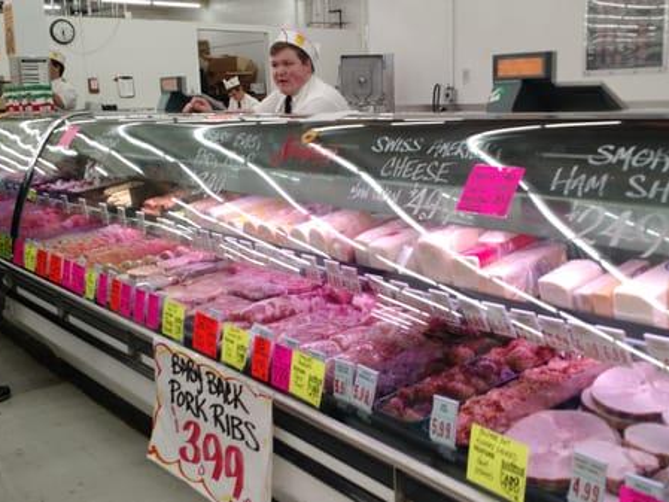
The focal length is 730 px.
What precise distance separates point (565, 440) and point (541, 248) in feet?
1.82

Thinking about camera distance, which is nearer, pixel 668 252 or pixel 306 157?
pixel 668 252

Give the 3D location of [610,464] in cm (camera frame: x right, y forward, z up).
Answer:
(58, 151, -45)

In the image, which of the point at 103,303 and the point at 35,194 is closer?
the point at 103,303

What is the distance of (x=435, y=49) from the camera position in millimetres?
9906

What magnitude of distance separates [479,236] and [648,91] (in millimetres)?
6044

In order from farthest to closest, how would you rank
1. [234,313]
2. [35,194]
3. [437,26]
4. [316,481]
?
[437,26]
[35,194]
[234,313]
[316,481]

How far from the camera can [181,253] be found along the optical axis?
11.3 feet

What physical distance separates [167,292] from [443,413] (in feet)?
4.91

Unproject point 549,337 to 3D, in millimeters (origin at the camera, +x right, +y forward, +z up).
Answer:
(543, 1832, -219)

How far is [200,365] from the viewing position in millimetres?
2523

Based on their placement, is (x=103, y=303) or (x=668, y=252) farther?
(x=103, y=303)

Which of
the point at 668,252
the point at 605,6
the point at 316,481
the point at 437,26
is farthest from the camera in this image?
the point at 437,26

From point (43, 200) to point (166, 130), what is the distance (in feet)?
3.49

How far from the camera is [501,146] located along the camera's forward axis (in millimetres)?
2021

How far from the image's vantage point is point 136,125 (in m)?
3.86

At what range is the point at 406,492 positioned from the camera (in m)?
1.80

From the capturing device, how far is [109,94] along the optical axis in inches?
441

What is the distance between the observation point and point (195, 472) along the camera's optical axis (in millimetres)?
2589

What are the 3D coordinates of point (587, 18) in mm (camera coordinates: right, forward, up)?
(2703, 7704, 2483)

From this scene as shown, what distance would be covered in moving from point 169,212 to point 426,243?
5.61ft

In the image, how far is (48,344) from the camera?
430cm

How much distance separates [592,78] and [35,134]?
18.6ft
